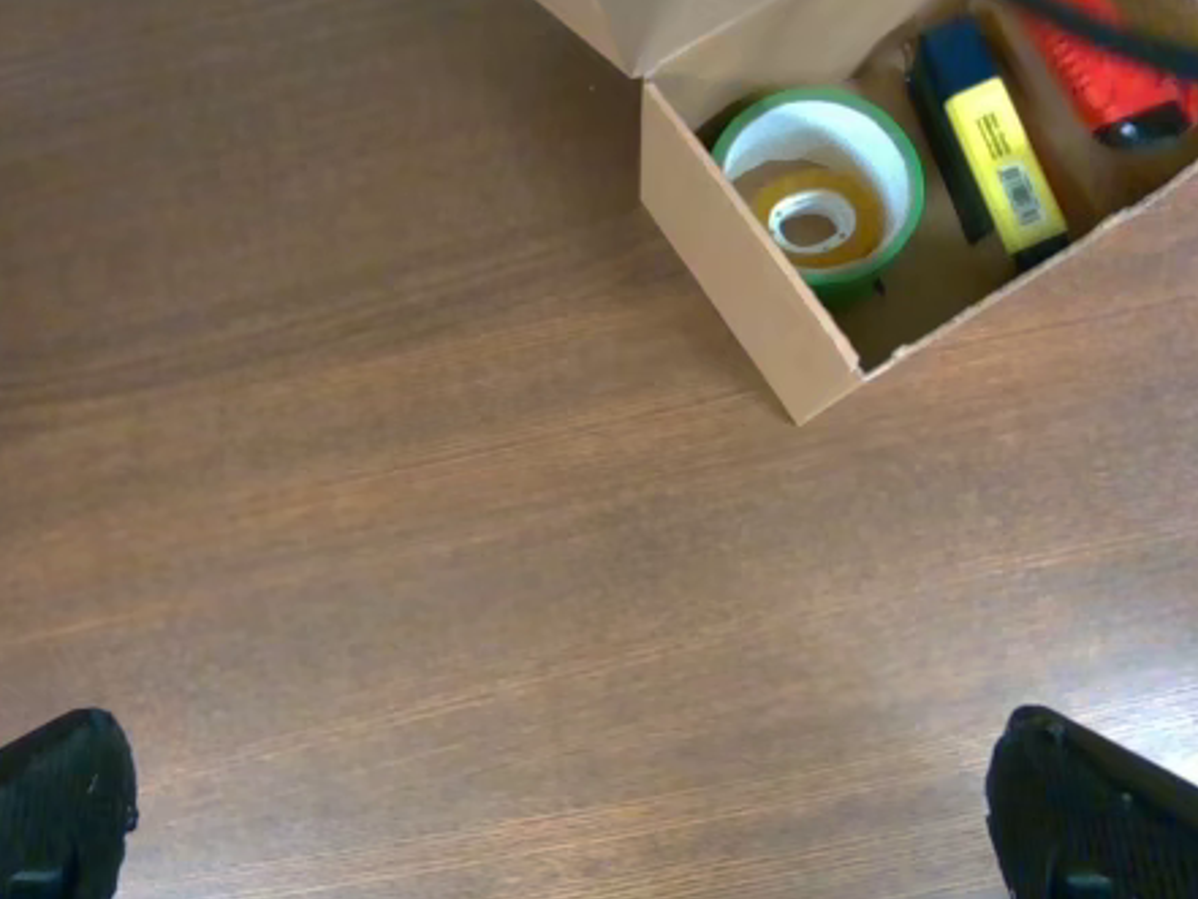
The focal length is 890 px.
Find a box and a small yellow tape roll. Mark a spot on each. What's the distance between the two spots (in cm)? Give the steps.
Box: pixel (726, 25), depth ≈ 33.1 cm
Small yellow tape roll: pixel (824, 194), depth ≈ 40.5 cm
Gap in the image plane ≈ 7.2 cm
Depth gap = 40.5 - 33.1 = 7.4 cm
Total distance = √(gap in the image plane² + depth gap²) = √(7.2² + 7.4²) = 10.3 cm
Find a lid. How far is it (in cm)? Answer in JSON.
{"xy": [642, 1], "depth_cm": 33.9}
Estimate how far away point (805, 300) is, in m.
0.317
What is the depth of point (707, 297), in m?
0.416
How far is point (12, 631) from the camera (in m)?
0.410
